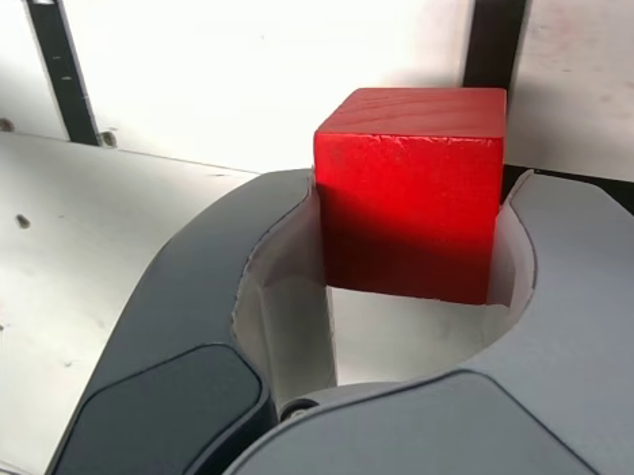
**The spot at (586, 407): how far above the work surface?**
14.8 cm.

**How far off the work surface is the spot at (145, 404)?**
15.8 cm.

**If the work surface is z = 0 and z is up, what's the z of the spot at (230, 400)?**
15.5 cm.

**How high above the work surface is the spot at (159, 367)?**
15.2 cm.

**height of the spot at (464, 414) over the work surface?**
15.2 cm.

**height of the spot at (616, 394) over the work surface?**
14.5 cm.

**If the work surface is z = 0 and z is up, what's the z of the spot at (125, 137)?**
0.0 cm.

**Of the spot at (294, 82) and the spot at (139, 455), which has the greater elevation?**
The spot at (139, 455).

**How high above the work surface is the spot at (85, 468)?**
16.8 cm.

